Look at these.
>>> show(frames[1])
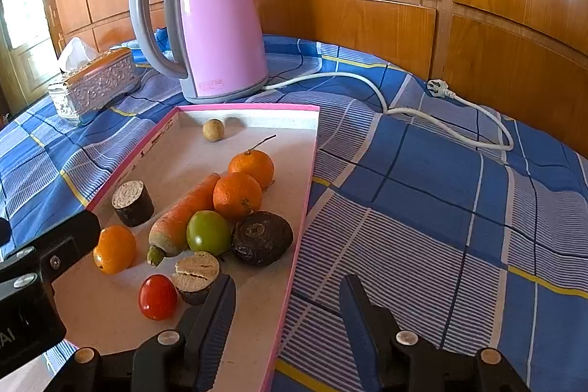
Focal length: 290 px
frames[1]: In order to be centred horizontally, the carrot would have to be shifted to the right.
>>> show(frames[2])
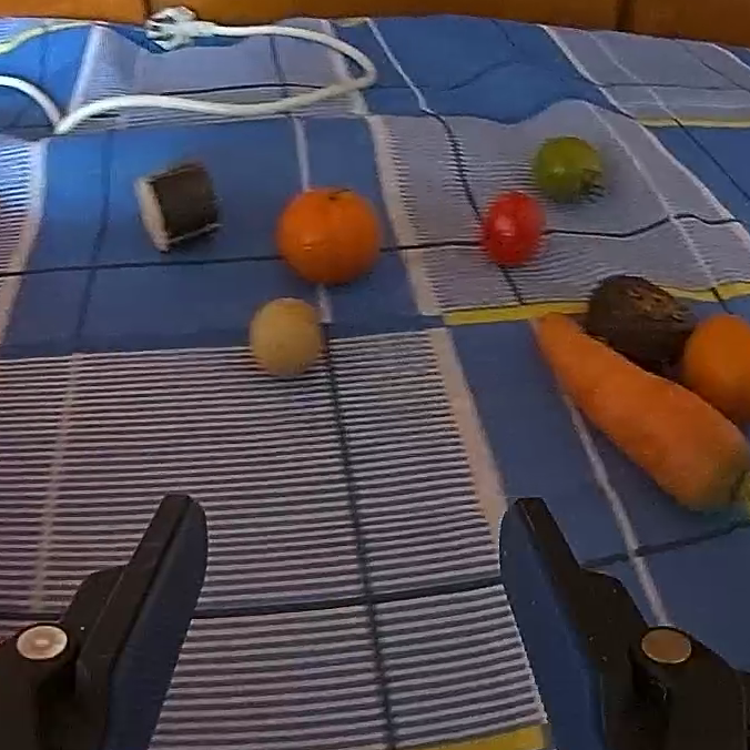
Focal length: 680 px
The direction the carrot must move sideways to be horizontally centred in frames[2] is left.
